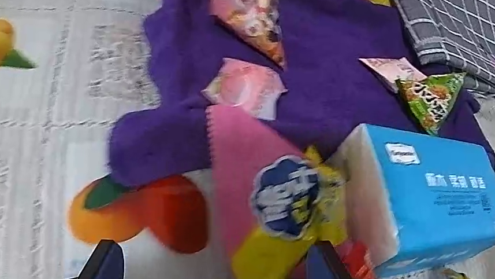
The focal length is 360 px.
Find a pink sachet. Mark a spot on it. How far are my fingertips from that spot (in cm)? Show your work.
Where the fingertips would meet: at (213, 248), depth ≈ 13.1 cm
Pink sachet: at (248, 86), depth ≈ 23.5 cm
Ahead = object depth - fingertip depth = 23.5 - 13.1 = 10.4 cm
Right of the fingertips ≈ 2.3 cm
Down from the fingertips ≈ -8.1 cm
Straight-line distance = √(ahead² + right² + down²) = √(10.4² + 2.3² + (-8.1)²) = 13.4 cm
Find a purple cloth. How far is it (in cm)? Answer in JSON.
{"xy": [335, 94], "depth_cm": 29.9}
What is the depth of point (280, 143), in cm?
17.0
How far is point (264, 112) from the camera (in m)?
0.233
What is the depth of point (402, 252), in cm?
17.1
